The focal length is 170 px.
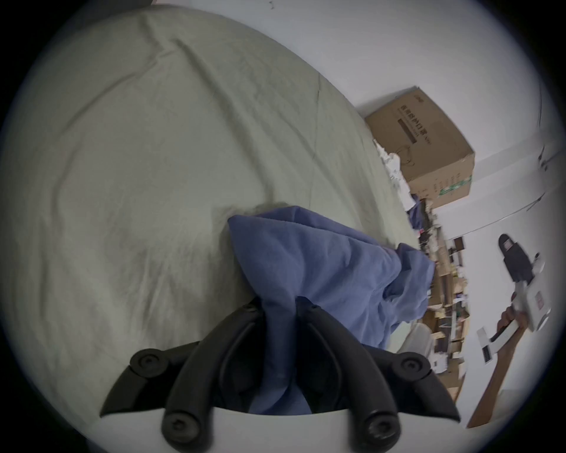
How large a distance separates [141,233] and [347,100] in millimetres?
1175

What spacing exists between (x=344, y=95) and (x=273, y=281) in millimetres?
1174

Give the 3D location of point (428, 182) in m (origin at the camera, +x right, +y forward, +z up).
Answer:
(0.755, 0.634, 0.230)

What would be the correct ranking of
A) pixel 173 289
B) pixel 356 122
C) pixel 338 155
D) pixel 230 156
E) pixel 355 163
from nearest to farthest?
pixel 173 289, pixel 230 156, pixel 338 155, pixel 355 163, pixel 356 122

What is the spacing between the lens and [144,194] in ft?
0.26

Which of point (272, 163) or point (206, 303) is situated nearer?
point (206, 303)

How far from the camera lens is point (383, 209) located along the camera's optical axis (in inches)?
14.46

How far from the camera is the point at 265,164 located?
15.2 cm

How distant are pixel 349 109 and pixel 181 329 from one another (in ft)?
2.99

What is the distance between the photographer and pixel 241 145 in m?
0.14

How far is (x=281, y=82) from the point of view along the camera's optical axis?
25.1 centimetres

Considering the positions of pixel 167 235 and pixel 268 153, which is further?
pixel 268 153

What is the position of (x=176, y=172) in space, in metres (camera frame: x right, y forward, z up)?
(-0.073, 0.096, 0.037)

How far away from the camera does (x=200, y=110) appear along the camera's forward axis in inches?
4.69

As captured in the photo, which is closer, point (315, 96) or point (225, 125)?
point (225, 125)

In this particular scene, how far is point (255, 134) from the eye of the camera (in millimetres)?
156

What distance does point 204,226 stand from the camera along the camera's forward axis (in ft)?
0.33

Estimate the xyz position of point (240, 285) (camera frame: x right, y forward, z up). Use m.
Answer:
(-0.028, 0.104, -0.038)

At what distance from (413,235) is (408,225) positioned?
0.09m

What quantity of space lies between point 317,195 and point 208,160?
0.13 metres

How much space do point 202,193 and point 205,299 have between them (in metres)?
0.07

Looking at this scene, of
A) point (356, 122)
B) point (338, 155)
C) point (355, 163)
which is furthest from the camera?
point (356, 122)

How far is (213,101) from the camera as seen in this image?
132 millimetres
